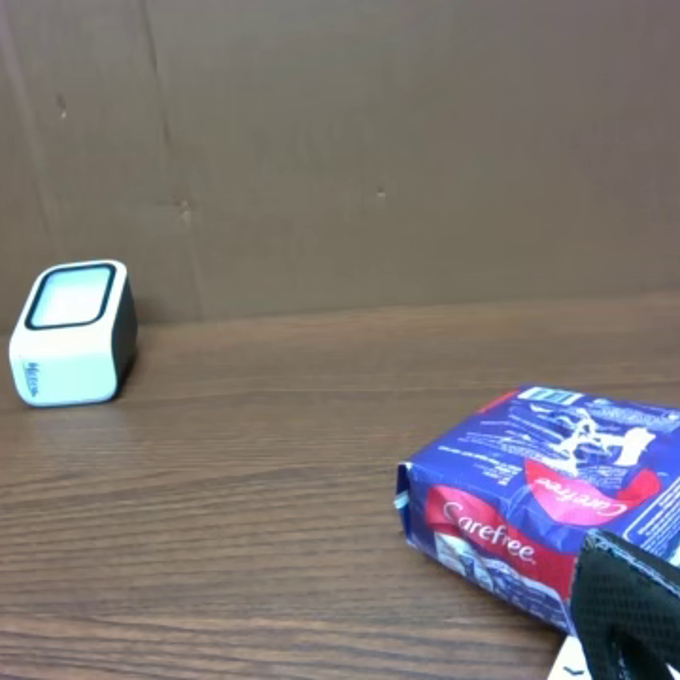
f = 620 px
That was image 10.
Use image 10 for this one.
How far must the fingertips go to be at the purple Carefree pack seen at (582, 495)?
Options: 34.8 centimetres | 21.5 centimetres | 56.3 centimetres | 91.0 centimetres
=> 21.5 centimetres
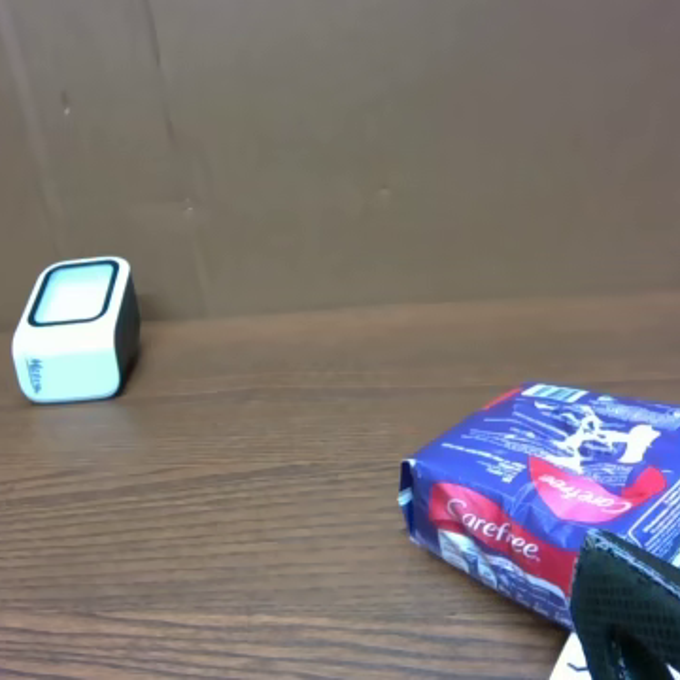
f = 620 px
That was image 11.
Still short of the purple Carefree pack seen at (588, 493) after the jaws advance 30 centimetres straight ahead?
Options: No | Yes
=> No
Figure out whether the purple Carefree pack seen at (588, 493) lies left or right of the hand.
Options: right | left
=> right
